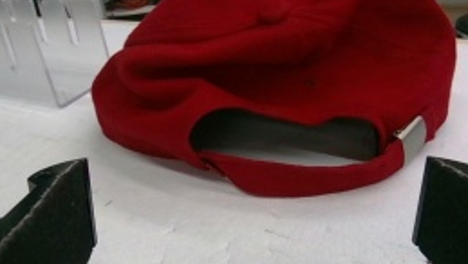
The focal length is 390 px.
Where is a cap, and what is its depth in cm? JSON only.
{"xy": [299, 47], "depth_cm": 19.6}
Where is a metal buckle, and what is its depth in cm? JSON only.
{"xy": [411, 138], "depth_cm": 19.4}
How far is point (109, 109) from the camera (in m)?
0.232
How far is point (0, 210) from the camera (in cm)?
20.9
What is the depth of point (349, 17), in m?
0.202
